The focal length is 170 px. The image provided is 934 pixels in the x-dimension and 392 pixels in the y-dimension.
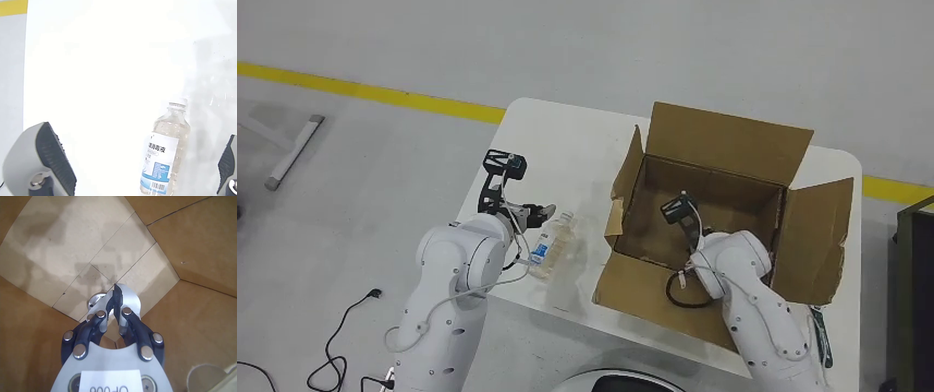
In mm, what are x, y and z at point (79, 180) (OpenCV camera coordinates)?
(-82, 168, 345)

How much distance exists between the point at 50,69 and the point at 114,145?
206 millimetres

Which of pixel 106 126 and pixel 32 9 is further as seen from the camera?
pixel 32 9

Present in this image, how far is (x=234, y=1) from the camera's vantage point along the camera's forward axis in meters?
0.326

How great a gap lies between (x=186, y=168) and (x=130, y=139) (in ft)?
0.397

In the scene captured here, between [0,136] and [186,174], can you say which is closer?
[186,174]

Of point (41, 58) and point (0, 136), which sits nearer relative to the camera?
point (41, 58)

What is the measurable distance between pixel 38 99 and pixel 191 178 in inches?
13.79

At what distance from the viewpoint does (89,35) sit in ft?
1.263

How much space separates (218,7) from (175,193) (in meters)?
0.366

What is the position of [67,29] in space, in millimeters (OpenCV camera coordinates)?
(-104, -139, 397)

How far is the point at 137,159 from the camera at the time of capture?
0.325 m

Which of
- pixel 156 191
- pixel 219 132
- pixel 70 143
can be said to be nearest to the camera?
pixel 156 191

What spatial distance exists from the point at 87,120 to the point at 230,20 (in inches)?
13.25

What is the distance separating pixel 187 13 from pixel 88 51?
20.8 centimetres

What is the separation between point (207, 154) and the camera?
0.295 meters

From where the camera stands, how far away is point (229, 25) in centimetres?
32.2

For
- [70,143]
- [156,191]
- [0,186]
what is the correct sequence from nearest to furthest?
[156,191]
[70,143]
[0,186]

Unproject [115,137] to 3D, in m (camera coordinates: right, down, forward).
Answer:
(-0.007, 0.078, 0.342)

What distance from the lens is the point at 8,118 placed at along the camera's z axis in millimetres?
1102

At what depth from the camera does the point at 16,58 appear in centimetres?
115.3

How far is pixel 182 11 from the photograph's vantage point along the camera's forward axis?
1.143 ft

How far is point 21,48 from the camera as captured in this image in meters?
1.156
